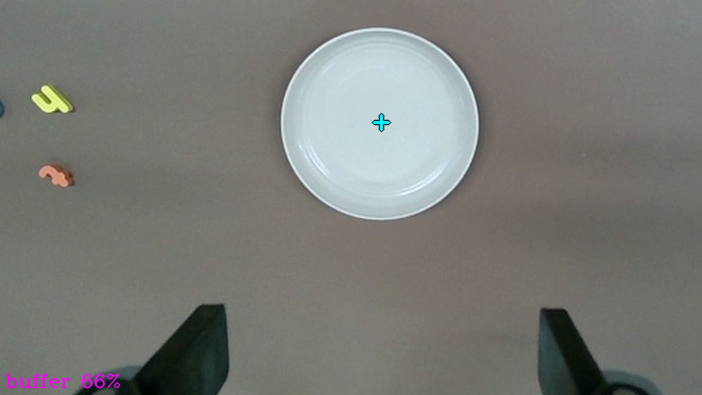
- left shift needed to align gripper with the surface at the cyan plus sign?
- Yes
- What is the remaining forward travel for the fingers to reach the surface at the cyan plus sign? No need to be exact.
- Roughly 40cm
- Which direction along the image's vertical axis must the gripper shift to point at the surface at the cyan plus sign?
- Up
